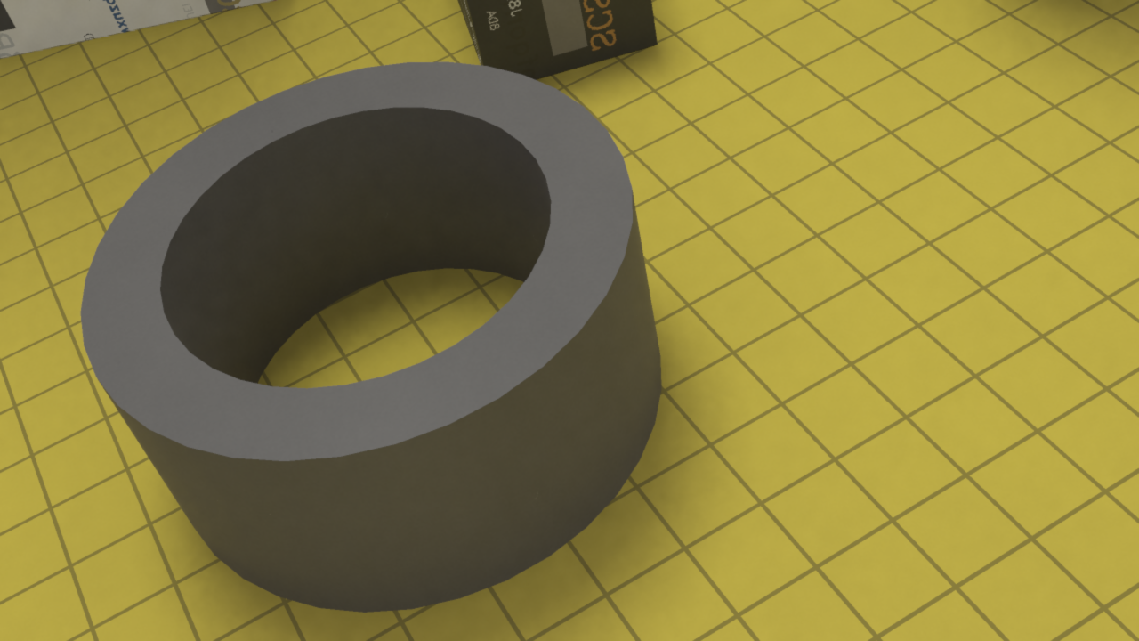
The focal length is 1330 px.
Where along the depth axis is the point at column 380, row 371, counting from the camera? 29.4cm from the camera.
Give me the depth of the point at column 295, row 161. 28.3cm from the camera.
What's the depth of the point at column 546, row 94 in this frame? The depth is 27.3cm.
